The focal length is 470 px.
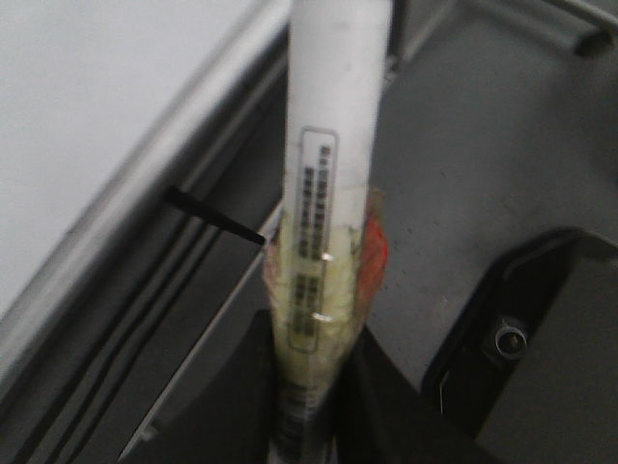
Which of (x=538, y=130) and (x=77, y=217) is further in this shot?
(x=538, y=130)

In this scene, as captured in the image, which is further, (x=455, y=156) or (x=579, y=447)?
(x=455, y=156)

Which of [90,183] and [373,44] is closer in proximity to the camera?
[373,44]

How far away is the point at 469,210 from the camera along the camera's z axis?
3.351 ft

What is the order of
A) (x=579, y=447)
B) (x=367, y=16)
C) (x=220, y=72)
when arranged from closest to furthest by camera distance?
(x=367, y=16) < (x=220, y=72) < (x=579, y=447)

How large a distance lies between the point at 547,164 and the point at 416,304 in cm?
40.6

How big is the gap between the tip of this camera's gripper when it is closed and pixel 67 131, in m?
0.15

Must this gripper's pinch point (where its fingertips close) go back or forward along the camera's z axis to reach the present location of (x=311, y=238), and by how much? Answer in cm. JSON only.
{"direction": "back", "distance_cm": 3.1}

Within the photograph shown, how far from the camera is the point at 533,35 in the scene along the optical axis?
1.08 meters

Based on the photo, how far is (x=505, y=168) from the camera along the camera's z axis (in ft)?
3.37

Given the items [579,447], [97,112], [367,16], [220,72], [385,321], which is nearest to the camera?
[367,16]

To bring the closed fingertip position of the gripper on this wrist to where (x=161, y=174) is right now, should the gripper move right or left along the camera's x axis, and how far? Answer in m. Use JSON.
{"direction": "left", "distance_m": 0.074}

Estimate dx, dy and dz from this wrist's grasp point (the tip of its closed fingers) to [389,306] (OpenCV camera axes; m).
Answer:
(0.169, 0.166, 0.890)

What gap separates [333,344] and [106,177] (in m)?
0.17

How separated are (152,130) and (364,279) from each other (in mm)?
171

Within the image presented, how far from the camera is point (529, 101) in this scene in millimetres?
1047

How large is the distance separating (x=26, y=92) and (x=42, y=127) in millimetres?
15

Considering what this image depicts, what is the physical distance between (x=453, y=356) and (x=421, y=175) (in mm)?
382

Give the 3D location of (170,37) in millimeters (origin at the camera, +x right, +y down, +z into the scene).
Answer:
(-64, -80, 220)

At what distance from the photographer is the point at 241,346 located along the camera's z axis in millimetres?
93

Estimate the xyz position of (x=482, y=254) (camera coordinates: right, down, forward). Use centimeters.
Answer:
(36.2, 8.8, 100.2)

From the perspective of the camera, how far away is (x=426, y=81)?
1085 millimetres

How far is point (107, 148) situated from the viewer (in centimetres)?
22.2

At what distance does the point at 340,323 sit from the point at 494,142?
1045 millimetres

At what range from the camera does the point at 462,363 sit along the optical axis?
0.85 m

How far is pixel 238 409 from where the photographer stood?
73 mm

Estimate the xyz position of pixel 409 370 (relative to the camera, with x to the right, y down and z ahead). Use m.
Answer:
(0.206, 0.324, 0.983)
